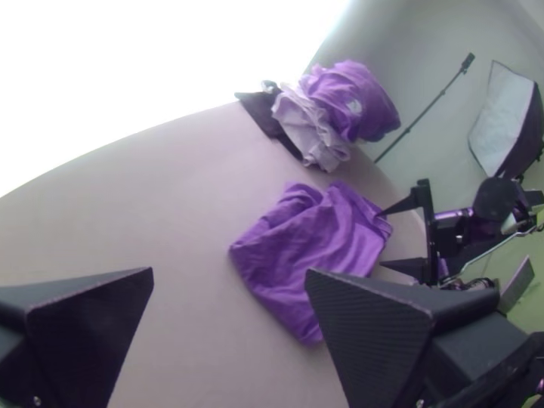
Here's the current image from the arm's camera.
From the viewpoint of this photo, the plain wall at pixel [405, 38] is 1294 millimetres away.
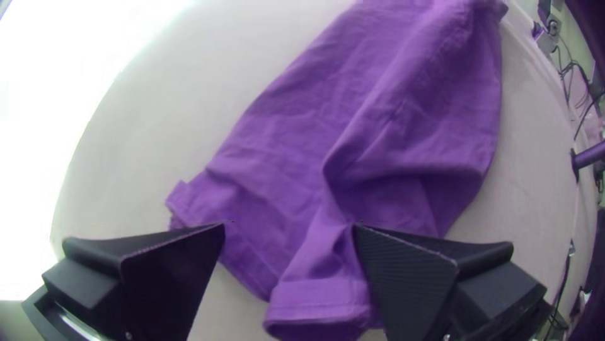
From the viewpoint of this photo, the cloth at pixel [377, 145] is 113 millimetres away.
